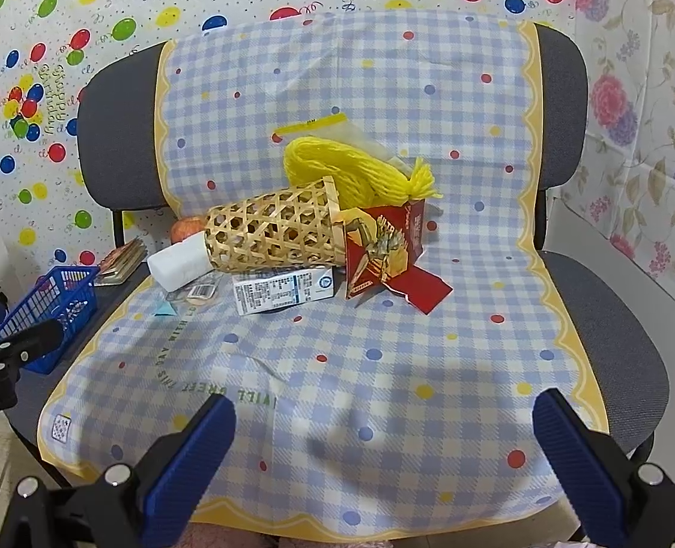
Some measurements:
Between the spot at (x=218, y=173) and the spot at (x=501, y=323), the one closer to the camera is the spot at (x=501, y=323).
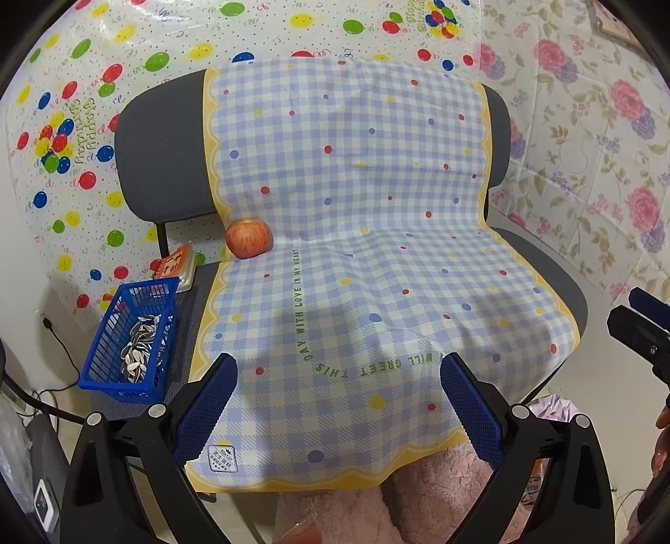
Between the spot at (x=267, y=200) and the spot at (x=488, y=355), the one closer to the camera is the spot at (x=488, y=355).
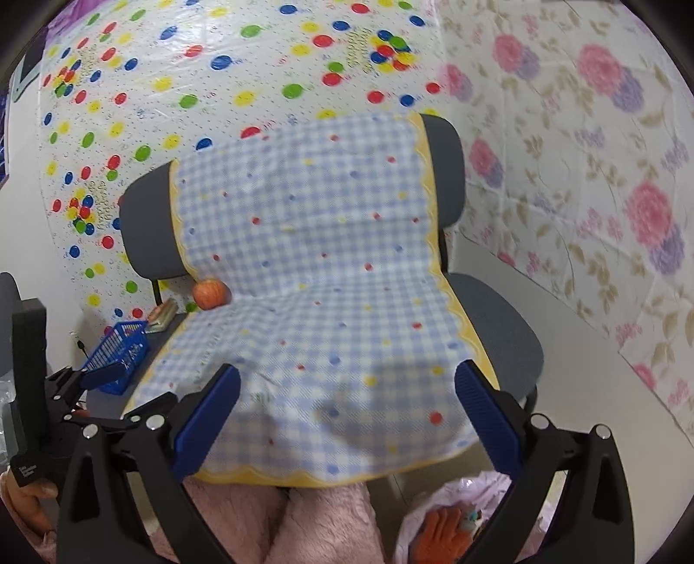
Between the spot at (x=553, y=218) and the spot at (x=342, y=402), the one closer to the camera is the spot at (x=342, y=402).
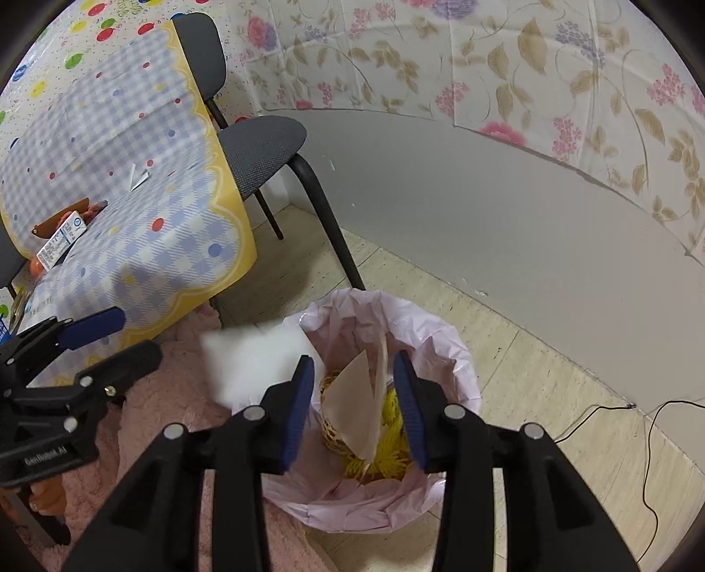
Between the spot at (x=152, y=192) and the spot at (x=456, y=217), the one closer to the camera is the spot at (x=152, y=192).
